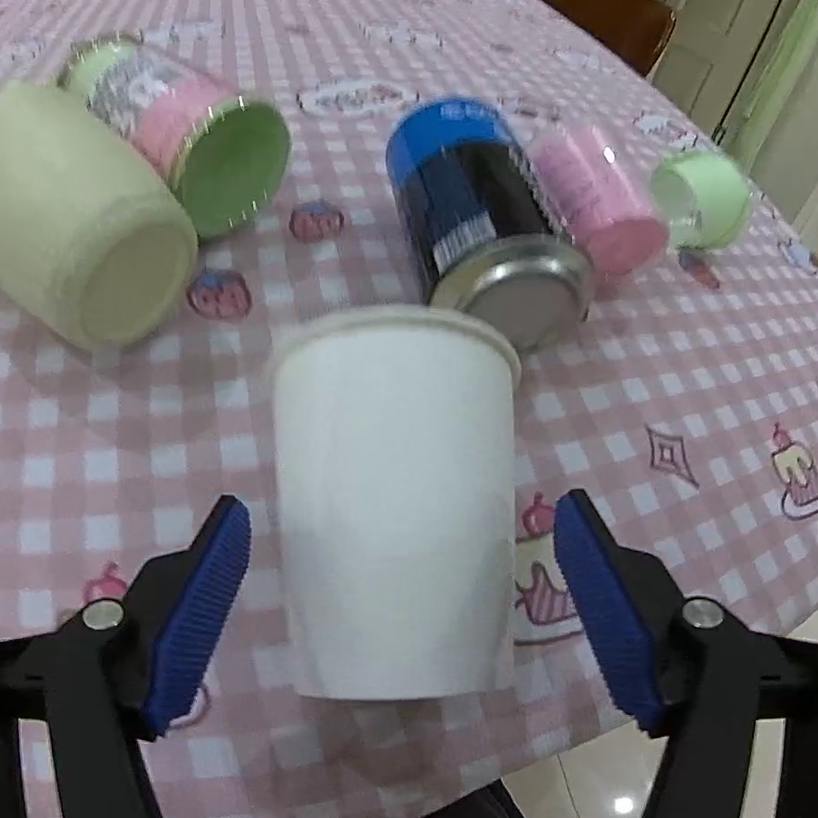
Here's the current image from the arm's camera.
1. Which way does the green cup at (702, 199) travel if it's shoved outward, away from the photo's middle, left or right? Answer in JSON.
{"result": "right"}
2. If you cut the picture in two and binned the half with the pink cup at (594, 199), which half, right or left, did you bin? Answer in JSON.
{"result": "right"}
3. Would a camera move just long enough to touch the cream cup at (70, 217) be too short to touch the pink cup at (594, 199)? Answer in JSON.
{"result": "yes"}
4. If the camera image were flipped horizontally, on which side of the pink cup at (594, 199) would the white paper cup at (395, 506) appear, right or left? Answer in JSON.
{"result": "right"}
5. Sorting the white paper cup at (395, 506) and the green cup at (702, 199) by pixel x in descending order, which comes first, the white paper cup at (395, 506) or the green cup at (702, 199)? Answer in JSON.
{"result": "the green cup"}
